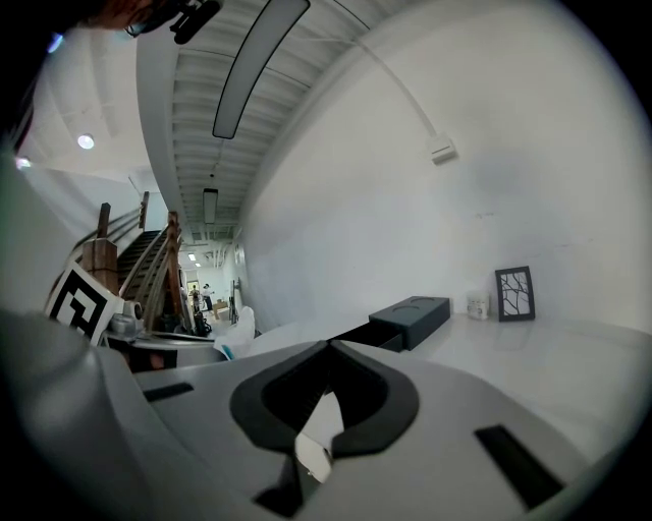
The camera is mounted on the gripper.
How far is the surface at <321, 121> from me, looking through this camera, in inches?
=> approximately 32.2 inches
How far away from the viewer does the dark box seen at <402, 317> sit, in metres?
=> approximately 0.365 metres
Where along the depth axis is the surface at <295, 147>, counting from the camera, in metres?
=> approximately 1.052 metres
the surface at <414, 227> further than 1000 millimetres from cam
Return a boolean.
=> false
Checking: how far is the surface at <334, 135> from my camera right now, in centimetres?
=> approximately 74.9 centimetres
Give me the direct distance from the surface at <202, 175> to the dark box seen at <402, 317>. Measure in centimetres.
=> approximately 256.3 centimetres
